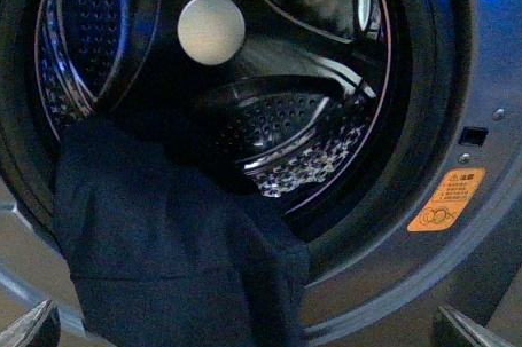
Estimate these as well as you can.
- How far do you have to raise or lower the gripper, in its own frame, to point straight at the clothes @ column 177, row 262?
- 0.170 m down
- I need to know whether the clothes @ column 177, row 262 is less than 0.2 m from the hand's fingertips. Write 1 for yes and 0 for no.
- 0
